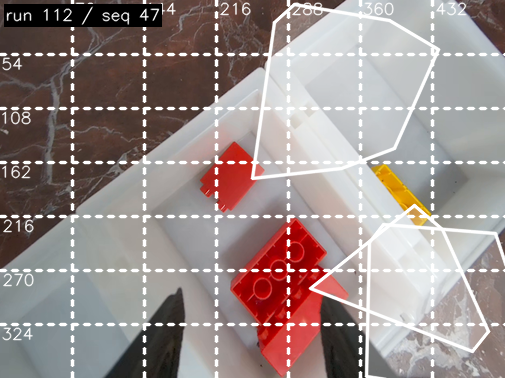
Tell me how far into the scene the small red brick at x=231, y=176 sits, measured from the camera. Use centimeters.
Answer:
It's roughly 20.1 cm from the lens.
